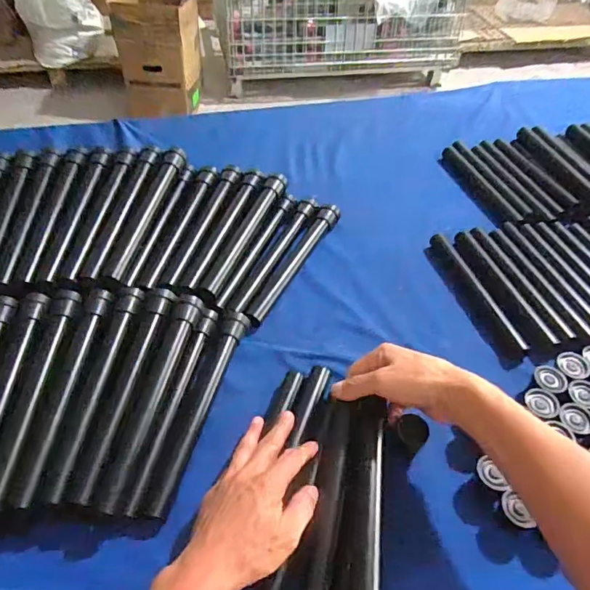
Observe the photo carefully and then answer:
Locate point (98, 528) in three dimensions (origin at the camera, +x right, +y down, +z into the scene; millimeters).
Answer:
(-180, 214, 437)

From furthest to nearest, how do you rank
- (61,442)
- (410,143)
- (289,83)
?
(289,83) → (410,143) → (61,442)

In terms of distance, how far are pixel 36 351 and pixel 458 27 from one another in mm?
2427

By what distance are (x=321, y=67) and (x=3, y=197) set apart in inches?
74.08

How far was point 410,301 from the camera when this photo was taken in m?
0.659

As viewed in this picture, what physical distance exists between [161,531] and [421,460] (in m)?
0.268

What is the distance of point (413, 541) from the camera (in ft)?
1.481

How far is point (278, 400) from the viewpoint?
0.538 m

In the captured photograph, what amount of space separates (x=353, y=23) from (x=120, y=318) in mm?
2008

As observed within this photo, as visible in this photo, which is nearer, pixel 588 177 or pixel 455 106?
pixel 588 177

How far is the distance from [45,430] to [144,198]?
33.2cm

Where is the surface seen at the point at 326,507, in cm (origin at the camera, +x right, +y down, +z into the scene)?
(2.9, 19.5, 43.8)

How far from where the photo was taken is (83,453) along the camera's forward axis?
458mm

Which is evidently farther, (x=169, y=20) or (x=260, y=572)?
(x=169, y=20)

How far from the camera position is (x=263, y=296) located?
64.0 centimetres

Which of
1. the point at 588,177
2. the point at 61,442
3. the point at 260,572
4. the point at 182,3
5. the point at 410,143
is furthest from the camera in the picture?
the point at 182,3

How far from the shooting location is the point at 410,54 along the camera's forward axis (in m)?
2.223

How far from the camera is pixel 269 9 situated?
202.3 cm

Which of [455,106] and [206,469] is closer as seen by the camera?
[206,469]

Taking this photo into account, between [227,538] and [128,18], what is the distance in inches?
79.77

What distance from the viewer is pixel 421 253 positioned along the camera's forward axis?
0.714 metres

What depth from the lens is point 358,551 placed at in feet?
1.362

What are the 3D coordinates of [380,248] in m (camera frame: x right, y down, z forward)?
(0.130, -0.070, 0.729)
